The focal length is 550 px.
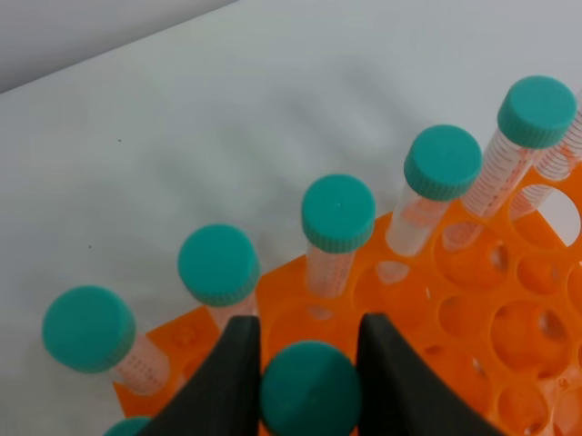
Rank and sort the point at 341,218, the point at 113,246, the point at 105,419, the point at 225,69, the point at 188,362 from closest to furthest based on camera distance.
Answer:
the point at 341,218 < the point at 188,362 < the point at 105,419 < the point at 113,246 < the point at 225,69

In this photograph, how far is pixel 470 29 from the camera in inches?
14.29

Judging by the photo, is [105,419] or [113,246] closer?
[105,419]

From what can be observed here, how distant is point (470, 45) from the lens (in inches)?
14.03

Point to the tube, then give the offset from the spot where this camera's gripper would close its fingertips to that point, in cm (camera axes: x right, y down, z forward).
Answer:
(310, 391), offset (-0.1, 0.2, -2.0)

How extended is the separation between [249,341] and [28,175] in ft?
0.791

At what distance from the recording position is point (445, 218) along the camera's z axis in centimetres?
23.3

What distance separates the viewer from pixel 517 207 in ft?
0.789

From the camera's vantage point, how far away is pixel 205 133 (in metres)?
0.317

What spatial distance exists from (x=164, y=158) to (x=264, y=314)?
0.426 feet

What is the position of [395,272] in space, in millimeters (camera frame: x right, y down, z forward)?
(41, 21, 227)

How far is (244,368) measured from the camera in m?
0.097

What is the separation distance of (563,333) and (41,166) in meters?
0.268

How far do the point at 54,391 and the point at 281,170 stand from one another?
15.6 centimetres

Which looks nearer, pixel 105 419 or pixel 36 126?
pixel 105 419

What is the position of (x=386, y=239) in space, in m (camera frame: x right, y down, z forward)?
(0.037, 0.008, 0.228)

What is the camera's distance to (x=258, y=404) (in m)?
0.112

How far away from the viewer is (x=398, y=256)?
224 millimetres
